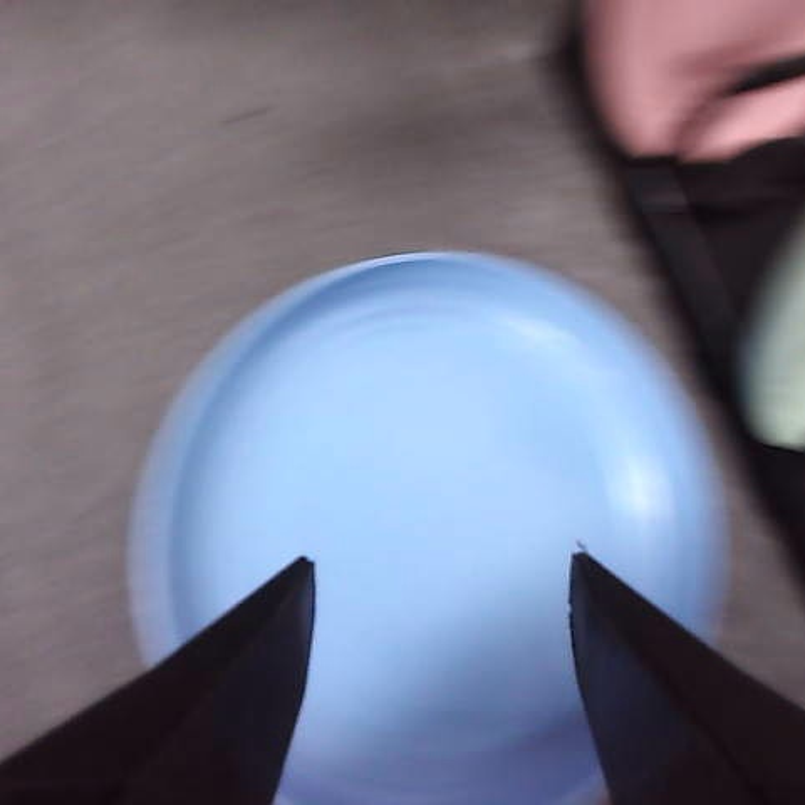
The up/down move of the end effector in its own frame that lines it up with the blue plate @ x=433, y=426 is 4 centimetres down.
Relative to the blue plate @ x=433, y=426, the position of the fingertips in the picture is lower.
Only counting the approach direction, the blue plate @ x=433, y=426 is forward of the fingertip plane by 16 centimetres.
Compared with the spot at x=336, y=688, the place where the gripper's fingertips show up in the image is higher.
